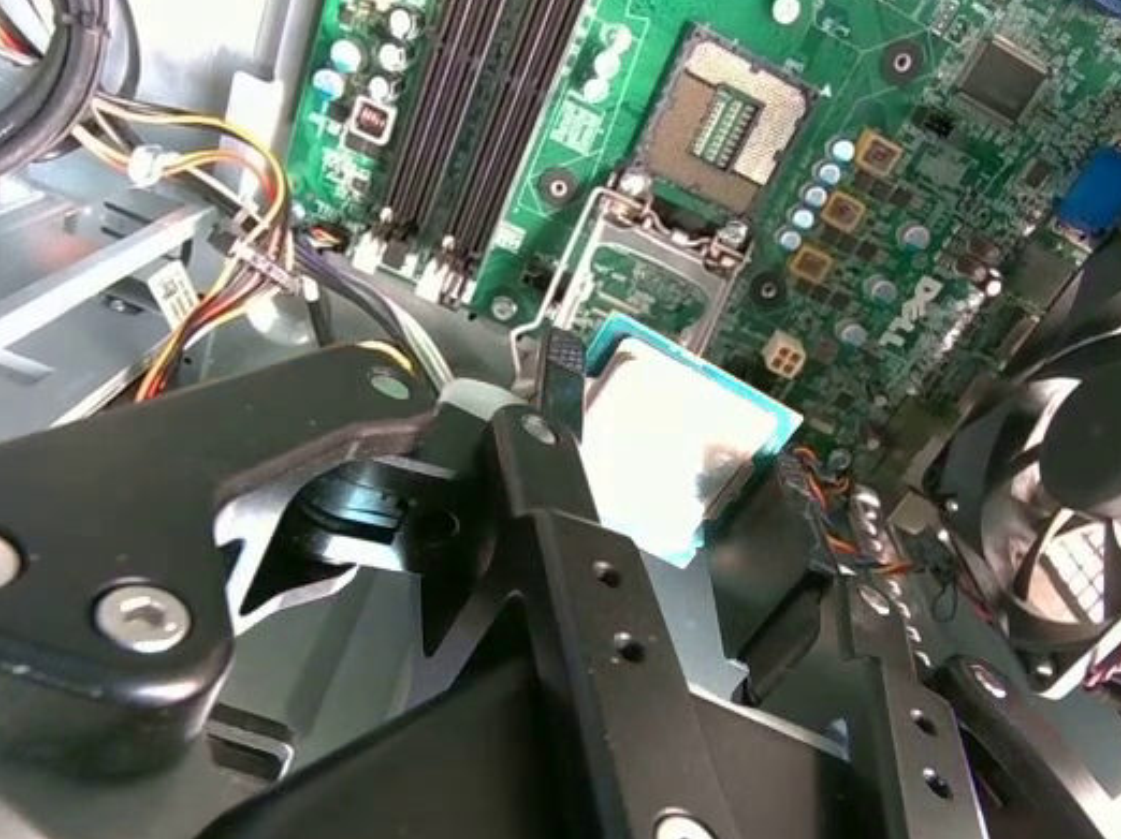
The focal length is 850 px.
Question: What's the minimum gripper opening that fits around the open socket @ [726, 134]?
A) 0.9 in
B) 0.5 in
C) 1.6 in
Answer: C)

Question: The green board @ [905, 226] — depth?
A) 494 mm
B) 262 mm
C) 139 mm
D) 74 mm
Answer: B)

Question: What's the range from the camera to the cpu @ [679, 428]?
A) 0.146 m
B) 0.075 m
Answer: A)

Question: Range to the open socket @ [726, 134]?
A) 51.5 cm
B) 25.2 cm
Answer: B)

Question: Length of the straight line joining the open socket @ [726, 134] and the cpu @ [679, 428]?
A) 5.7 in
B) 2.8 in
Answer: A)

